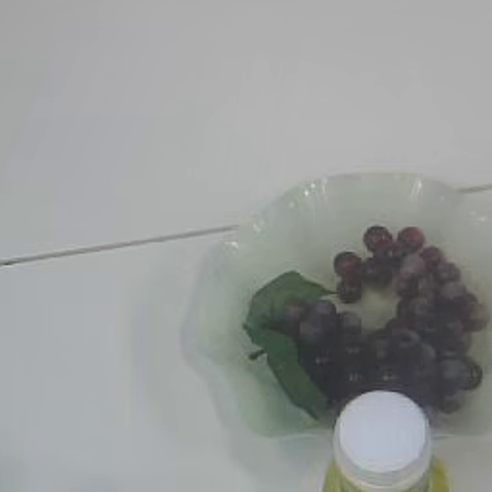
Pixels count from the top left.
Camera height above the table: 557 mm.
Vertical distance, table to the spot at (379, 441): 205 mm.
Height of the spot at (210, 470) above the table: 0 mm.
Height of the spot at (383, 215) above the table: 35 mm.
